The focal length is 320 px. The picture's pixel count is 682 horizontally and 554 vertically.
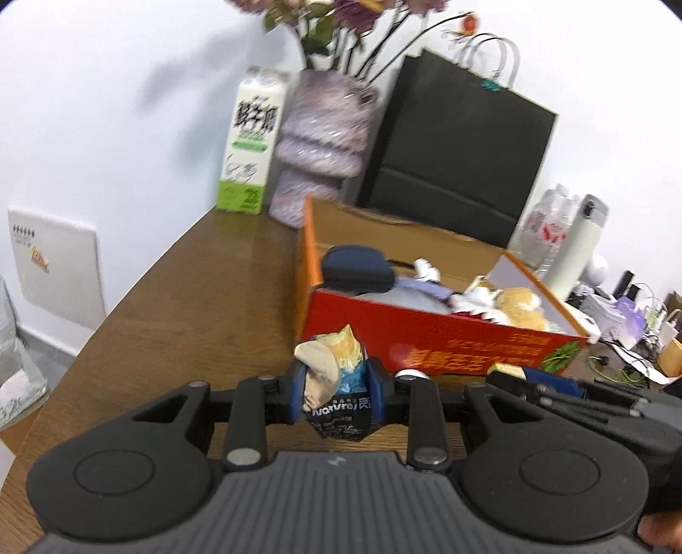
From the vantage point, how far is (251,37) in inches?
16.56

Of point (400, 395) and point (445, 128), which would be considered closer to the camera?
point (400, 395)

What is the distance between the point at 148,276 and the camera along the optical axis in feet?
0.932

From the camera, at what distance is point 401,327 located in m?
0.231

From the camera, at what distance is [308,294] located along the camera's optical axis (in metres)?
0.220

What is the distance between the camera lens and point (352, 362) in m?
0.138

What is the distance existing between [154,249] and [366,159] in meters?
0.489

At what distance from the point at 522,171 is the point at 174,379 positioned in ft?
1.746

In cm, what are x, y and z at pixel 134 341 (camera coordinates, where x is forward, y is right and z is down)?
(21.1, -16.0, 4.4)

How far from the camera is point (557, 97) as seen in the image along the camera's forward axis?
44.7 cm

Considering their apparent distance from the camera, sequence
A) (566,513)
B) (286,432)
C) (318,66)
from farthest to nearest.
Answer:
(318,66)
(286,432)
(566,513)

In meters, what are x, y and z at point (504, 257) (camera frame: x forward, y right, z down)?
(0.465, 0.271, -0.045)

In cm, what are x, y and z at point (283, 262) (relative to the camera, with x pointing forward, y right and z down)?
(38.5, -6.6, -2.8)

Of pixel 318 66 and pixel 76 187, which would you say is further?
pixel 76 187

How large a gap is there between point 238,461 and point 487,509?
50mm

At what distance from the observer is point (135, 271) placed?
2.133 ft

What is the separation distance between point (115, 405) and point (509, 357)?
33.1 cm

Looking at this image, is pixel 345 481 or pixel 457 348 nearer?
pixel 345 481

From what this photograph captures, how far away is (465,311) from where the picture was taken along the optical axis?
30.1cm

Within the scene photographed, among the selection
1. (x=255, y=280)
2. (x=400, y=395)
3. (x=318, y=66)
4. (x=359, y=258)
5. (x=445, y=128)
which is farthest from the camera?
(x=445, y=128)

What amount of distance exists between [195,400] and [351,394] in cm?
6.8

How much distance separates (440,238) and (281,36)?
0.442 meters

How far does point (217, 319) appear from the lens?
0.264 metres
